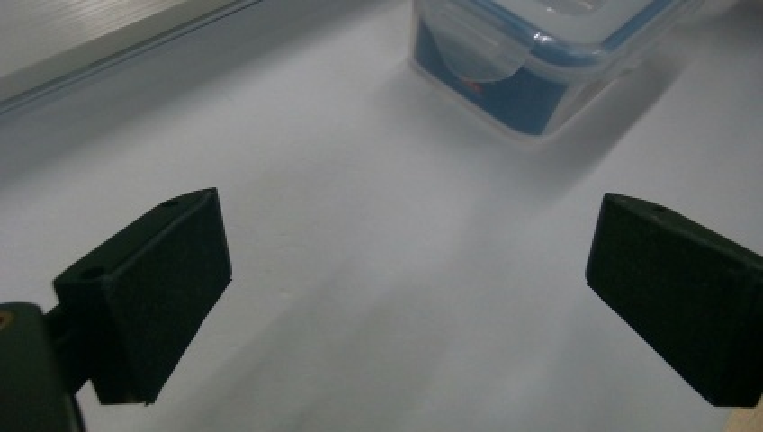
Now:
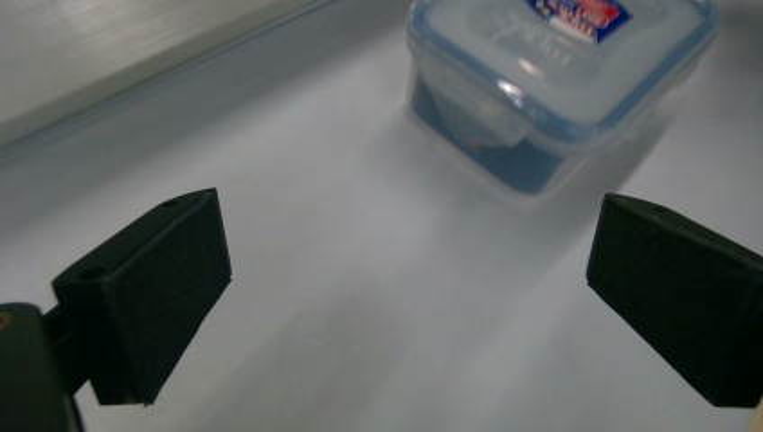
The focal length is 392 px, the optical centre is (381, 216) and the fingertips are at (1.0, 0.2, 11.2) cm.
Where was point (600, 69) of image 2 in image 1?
out of view
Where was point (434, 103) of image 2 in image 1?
[435, 44]
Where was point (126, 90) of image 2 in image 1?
[114, 58]
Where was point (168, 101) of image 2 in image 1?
[159, 68]
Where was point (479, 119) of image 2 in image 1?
[478, 52]
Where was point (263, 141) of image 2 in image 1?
[260, 102]
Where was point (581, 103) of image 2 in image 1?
[580, 27]
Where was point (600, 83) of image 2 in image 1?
[600, 9]
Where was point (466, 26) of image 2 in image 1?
out of view
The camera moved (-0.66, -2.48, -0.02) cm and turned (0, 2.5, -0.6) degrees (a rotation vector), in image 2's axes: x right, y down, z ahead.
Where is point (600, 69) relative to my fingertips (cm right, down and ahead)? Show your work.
In image 1: out of view, so can't triangulate
Estimated depth ≈ 14.5 cm
Right of the camera = (x - centre x) · depth / focal length = (600 - 381) · 14.5 / 392 = 8.1 cm
Down from the camera = (y - centre y) · depth / focal length = (69 - 216) · 14.5 / 392 = -5.4 cm
From the fingertips = (right, down, depth) - fingertips = (8.1, -5.4, 14.5) - (1.0, 0.2, 11.2) = (7.1, -5.6, 3.3) cm
Between the fingers? no
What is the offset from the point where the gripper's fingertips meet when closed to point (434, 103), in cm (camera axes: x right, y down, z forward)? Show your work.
In image 1: (435, 44)
Lens distortion: small
Corrected for the turn = (435, 44) rotated by (0, -2.5, 0.6) degrees = (419, 45)
Disparity in y = 45 - 103 = -58 px
Pixels from centre = 45 - 216 = -171 px
Depth = (focal length · move down - pixels from centre · move ahead) / disparity = (392 · (-2.48) - (-171) · (-0.02)) / (-58) = (-972.16 - 3.42) / (-58) = -975.58 / (-58) = 16.8 cm
Right of the camera = (x - centre x) · depth / focal length = (434 - 381) · 16.8 / 392 = 2.3 cm
Down from the camera = (y - centre y) · depth / focal length = (103 - 216) · 16.8 / 392 = -4.8 cm
From the fingertips = (right, down, depth) - fingertips = (2.3, -4.8, 16.8) - (1.0, 0.2, 11.2) = (1.3, -5.0, 5.6) cm
Between the fingers? no
